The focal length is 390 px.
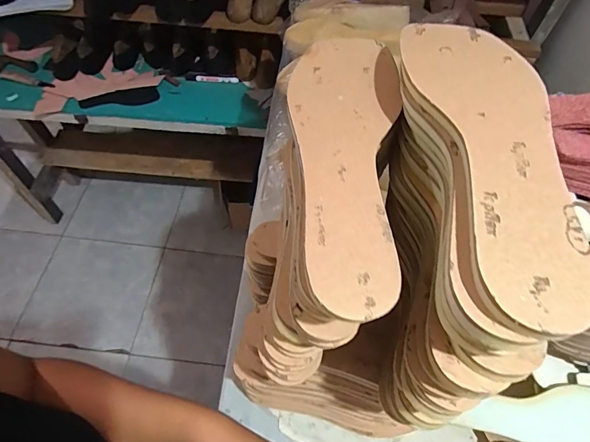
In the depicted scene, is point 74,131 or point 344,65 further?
point 74,131

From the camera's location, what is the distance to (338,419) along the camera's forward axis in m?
0.497

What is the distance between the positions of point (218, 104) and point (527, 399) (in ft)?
3.112

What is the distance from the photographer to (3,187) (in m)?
1.698

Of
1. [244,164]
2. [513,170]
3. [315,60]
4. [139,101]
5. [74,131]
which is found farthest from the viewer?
[74,131]

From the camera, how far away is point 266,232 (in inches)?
18.21

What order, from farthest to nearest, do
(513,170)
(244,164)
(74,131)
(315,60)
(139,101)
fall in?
1. (74,131)
2. (244,164)
3. (139,101)
4. (315,60)
5. (513,170)

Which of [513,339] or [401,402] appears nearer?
[513,339]

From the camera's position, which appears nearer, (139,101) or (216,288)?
(139,101)

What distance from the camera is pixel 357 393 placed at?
409 millimetres

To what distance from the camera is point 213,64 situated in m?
1.158

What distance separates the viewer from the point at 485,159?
0.212m

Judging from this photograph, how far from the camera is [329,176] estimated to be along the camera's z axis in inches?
9.66

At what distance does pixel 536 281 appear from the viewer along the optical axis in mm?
170

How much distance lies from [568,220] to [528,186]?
0.081ft

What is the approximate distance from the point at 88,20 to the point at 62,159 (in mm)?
677

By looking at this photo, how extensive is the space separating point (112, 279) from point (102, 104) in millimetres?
682

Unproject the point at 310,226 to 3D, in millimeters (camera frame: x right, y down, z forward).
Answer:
(9, 3, 223)

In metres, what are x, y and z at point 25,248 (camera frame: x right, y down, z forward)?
(-1.053, 0.109, 1.534)

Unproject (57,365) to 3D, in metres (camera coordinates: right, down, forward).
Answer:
(-0.221, 0.135, 0.366)

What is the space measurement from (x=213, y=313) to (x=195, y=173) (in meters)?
0.521

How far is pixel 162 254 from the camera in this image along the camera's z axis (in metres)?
1.518

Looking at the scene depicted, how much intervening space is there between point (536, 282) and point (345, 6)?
0.668 m
